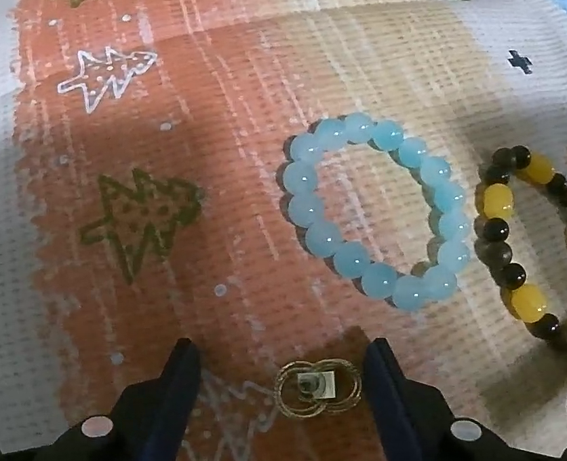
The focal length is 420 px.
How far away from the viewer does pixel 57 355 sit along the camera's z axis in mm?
112

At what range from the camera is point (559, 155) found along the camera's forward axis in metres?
0.163

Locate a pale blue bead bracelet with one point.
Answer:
(376, 217)

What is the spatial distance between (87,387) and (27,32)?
0.541 ft

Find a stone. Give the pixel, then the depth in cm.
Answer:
[317, 388], 11.7 cm

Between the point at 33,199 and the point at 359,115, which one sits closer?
the point at 33,199

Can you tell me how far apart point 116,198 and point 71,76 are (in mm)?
65

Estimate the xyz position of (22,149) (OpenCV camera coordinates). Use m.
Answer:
(-0.100, -0.032, 0.136)

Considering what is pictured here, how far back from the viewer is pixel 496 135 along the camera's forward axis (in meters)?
0.162

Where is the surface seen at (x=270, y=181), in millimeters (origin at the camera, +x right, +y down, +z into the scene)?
(-4, -17, 142)

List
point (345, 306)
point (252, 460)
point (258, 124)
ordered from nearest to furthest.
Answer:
point (252, 460), point (345, 306), point (258, 124)

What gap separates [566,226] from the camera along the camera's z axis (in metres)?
0.150

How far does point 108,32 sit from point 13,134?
6.2cm

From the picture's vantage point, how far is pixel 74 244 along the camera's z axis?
126mm

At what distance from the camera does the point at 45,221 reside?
0.128m

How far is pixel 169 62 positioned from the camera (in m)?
0.157

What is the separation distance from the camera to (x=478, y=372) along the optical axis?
4.86 inches

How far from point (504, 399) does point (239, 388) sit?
0.090 m

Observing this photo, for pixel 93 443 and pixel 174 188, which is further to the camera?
pixel 174 188
